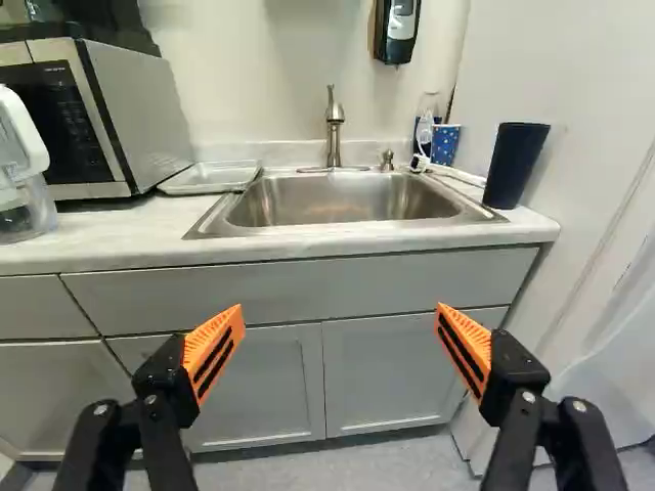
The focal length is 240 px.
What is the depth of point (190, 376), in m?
0.118
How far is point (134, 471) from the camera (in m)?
0.791
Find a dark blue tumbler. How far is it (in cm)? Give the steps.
Position in the image: (514, 166)
Edges: (505, 209), (525, 123)
Apparent size = √((525 − 505)² + (209 − 123)²) = 88 px
Real size ≈ 16.9 cm
Distance = focal length × real size ÷ apparent size = 240 × 16.9 ÷ 88 = 46.1 cm
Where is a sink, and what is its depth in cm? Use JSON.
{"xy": [342, 199], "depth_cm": 87.2}
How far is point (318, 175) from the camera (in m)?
0.836
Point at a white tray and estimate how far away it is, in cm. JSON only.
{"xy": [209, 176], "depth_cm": 77.9}
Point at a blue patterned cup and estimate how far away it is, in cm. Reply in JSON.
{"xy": [445, 144], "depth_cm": 79.6}
